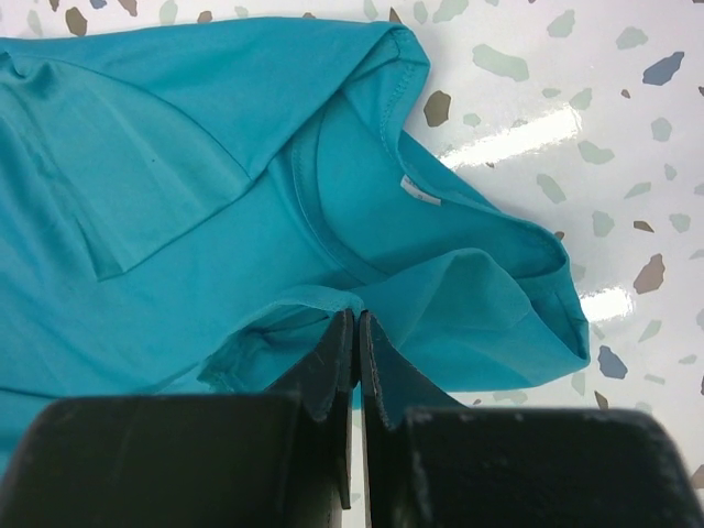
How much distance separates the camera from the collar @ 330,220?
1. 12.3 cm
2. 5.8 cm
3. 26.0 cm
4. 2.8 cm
3
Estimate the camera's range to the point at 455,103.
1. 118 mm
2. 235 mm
2
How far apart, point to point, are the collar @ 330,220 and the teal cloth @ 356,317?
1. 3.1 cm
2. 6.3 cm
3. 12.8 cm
3
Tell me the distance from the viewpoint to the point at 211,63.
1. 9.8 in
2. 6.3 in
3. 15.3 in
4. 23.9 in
1
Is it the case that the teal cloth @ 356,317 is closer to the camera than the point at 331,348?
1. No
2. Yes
1
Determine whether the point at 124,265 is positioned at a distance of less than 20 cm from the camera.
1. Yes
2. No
2
